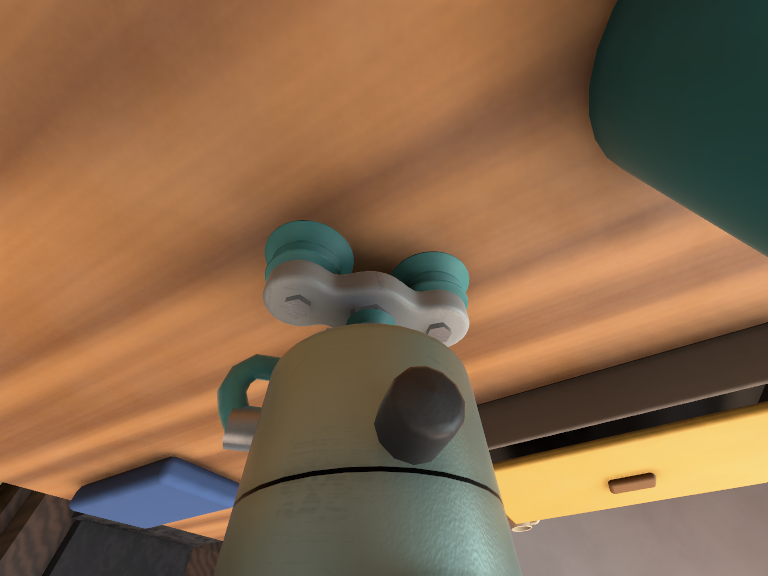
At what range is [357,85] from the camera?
0.09 m

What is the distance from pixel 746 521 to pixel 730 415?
9.846 feet

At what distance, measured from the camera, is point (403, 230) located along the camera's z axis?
11.4cm

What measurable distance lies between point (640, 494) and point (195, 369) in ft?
0.91

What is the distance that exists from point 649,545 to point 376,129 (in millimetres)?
3079

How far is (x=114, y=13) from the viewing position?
7.4cm

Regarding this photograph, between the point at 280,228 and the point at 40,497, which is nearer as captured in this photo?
the point at 280,228

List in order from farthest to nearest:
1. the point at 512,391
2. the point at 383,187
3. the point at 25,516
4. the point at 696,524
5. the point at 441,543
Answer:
1. the point at 696,524
2. the point at 25,516
3. the point at 512,391
4. the point at 383,187
5. the point at 441,543

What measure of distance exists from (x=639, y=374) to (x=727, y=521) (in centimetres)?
299.4

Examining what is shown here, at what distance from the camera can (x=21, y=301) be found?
13.0 centimetres

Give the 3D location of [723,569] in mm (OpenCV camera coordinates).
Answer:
(1955, 1621, 1837)

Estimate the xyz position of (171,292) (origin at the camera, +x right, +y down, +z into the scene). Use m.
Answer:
(-0.086, 0.002, 0.129)

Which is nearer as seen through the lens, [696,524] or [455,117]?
[455,117]

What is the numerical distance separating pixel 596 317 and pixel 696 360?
0.189ft

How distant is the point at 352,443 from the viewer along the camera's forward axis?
0.05 meters

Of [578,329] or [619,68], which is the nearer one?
[619,68]

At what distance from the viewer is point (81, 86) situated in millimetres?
83

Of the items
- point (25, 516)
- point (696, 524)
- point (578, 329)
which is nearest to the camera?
point (578, 329)

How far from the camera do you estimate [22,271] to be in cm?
12.1

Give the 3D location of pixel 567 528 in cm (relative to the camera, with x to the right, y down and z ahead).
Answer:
(130.6, 171.2, 227.1)

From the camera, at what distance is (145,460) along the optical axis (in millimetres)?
229

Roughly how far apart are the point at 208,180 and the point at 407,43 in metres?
0.07

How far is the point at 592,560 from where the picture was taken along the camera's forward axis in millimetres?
2109
